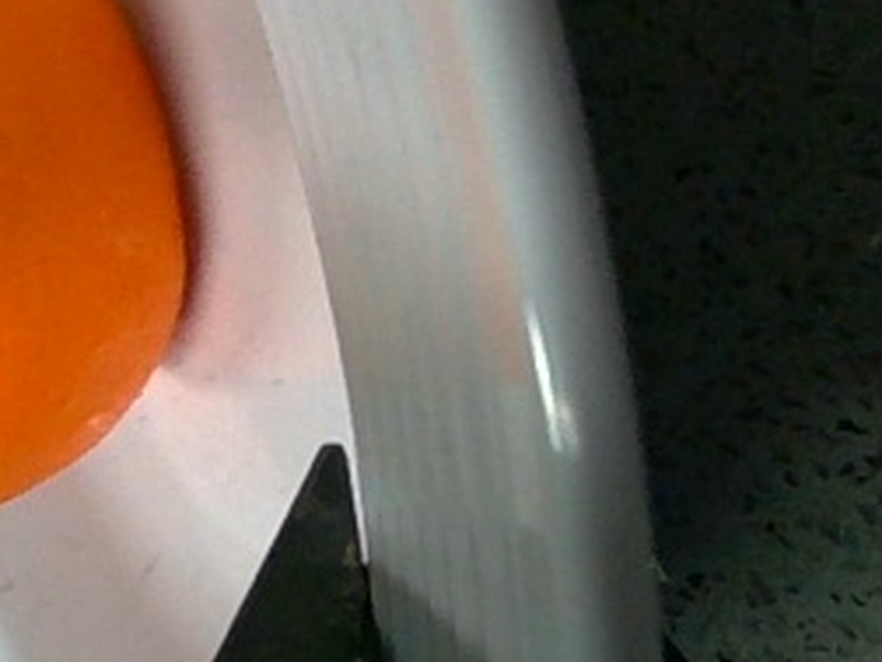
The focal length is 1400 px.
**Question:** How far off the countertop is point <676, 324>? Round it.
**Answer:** Its height is 0 inches.

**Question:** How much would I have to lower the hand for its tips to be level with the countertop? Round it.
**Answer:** The tips are 2 inches up.

